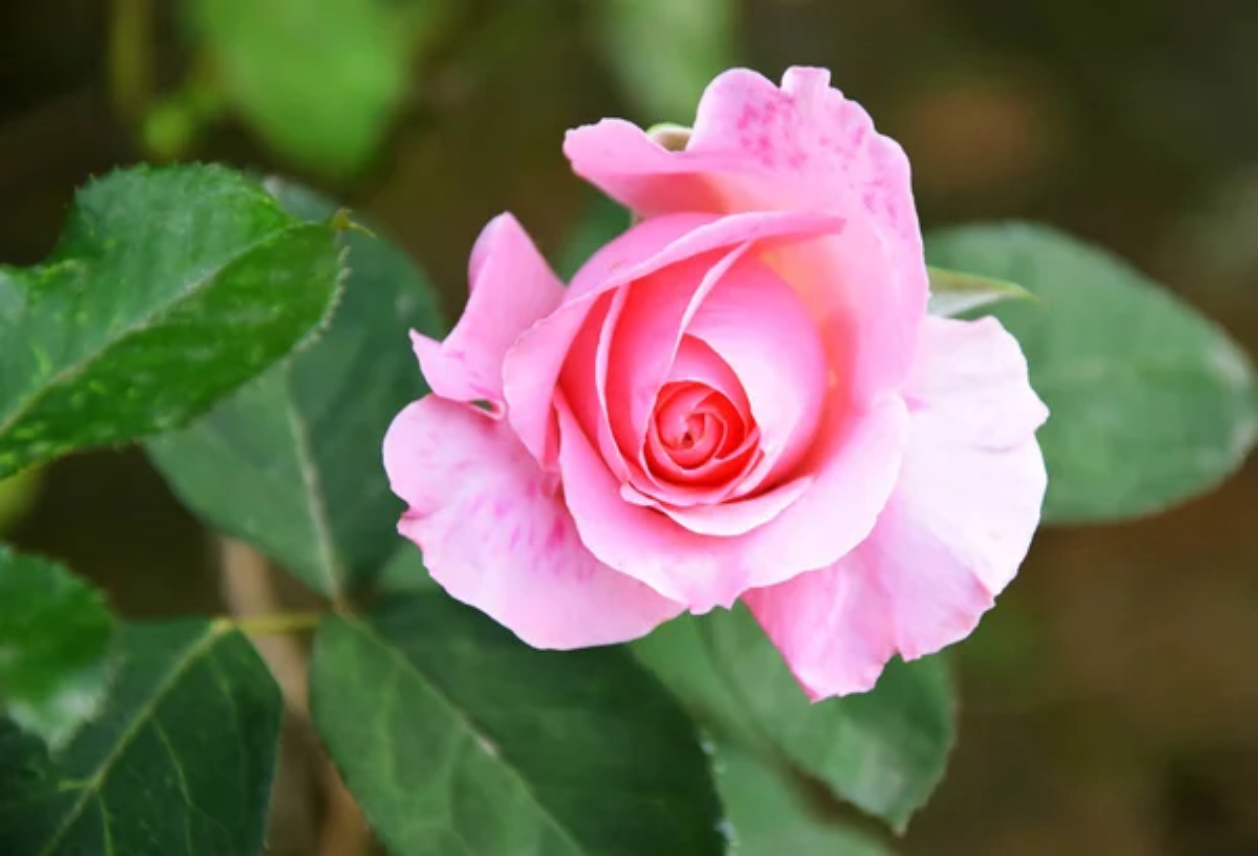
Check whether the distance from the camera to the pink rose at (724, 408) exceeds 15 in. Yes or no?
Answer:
no
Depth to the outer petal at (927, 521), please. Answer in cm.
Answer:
Looks like 22.7 cm.
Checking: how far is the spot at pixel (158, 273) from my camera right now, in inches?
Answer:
I'd estimate 9.4 in.
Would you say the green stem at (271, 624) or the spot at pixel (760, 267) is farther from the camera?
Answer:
That would be the green stem at (271, 624).
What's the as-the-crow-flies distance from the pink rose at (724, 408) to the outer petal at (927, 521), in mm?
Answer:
The distance is about 27 mm.
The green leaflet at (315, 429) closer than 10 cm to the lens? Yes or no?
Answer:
no
